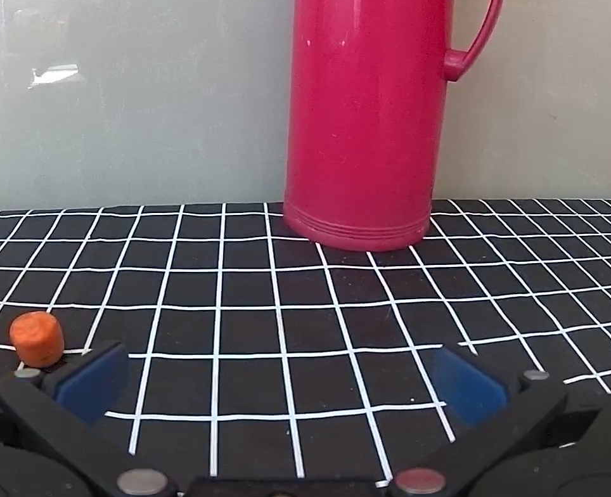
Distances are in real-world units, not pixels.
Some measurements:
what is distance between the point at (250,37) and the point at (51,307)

292 millimeters

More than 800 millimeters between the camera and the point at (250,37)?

no

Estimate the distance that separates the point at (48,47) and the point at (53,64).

18 millimeters

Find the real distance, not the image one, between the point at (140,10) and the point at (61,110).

126 millimeters

